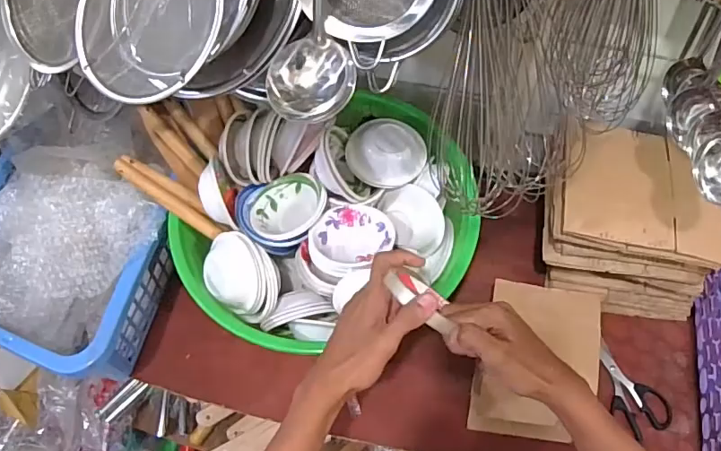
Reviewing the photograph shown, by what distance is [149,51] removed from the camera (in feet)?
1.181

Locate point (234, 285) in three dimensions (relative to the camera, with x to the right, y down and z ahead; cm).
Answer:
(-13.2, 6.2, 56.6)

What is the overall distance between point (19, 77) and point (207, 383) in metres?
0.429

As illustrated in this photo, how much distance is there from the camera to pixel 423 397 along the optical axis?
616 mm

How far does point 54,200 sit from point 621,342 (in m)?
0.721

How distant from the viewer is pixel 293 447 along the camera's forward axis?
1.388 ft

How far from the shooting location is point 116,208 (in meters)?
0.609

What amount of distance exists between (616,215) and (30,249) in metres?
0.662

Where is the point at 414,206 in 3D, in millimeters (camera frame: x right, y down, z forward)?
(59, -22, 608)

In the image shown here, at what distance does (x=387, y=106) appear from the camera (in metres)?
0.672

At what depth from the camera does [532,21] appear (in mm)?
476

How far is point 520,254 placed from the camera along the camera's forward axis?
2.400 feet

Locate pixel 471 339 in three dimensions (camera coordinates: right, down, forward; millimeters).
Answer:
(86, 90, 421)

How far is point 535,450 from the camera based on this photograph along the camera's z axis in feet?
1.933

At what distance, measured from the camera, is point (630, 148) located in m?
0.585
